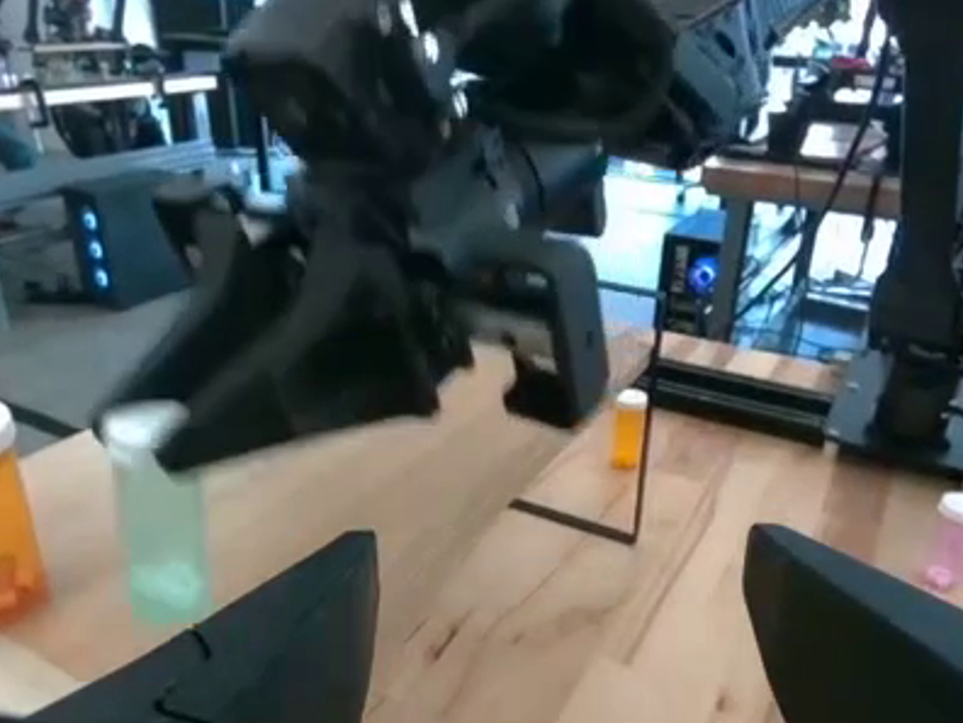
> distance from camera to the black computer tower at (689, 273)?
Approx. 270.0 centimetres.
